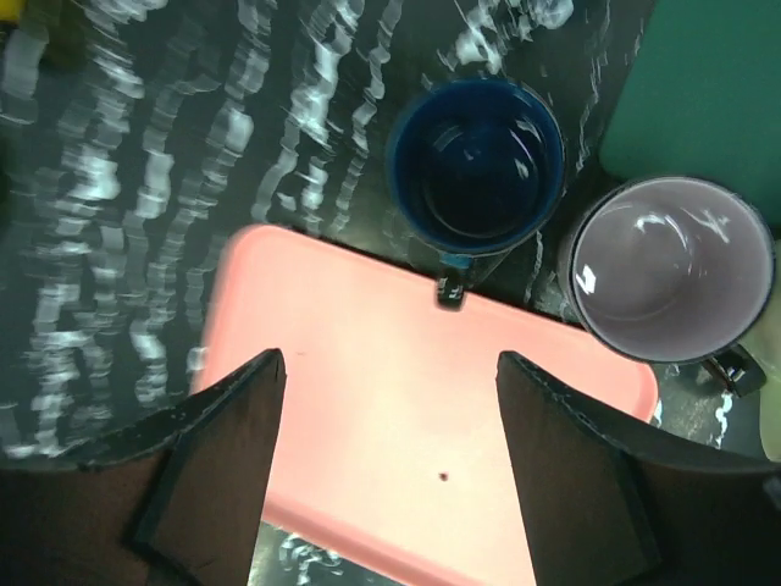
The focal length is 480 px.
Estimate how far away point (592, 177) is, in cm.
30.3
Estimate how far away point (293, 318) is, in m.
0.355
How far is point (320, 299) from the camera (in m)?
0.349
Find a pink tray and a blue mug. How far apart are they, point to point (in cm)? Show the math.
Pink tray: pixel (392, 475), depth ≈ 35.3 cm
Blue mug: pixel (476, 151), depth ≈ 30.9 cm
Gap across the image ≈ 23.2 cm
Depth gap = 35.3 - 30.9 = 4.4 cm
Total distance = √(gap across the image² + depth gap²) = √(23.2² + 4.4²) = 23.6 cm
